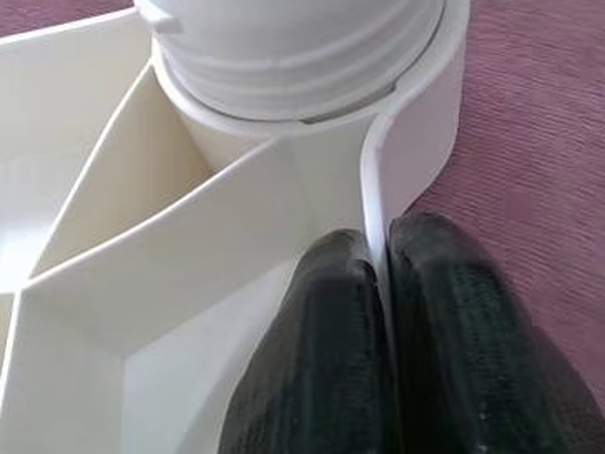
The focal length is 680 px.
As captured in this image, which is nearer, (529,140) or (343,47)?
(343,47)

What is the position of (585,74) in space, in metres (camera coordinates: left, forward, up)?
(-0.075, 0.174, 0.040)

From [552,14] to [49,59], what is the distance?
13.7 centimetres

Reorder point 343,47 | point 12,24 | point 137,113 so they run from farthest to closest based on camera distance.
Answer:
point 12,24
point 137,113
point 343,47

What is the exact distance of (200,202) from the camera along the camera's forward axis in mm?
131

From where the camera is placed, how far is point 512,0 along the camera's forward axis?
0.19 meters

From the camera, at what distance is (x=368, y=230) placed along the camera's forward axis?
0.311 ft

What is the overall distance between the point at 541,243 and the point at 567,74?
0.165 feet

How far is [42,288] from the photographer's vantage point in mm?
137

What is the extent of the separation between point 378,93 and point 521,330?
60mm

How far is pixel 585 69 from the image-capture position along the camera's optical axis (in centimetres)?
17.5

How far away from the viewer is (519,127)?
6.80 inches

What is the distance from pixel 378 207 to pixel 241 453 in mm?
46

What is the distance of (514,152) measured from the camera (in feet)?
0.56

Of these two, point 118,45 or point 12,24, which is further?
point 12,24

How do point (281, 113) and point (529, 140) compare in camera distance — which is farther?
point (529, 140)

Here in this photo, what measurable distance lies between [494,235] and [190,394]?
7.9 centimetres

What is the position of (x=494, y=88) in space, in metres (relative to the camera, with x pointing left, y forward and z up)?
(-0.052, 0.180, 0.038)

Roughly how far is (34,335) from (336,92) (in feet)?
0.25

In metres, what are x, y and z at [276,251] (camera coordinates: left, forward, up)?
(0.005, 0.152, -0.005)

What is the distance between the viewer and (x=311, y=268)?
8.0 centimetres

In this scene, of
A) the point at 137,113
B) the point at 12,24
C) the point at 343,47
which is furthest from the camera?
the point at 12,24

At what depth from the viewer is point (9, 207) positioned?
0.20 metres
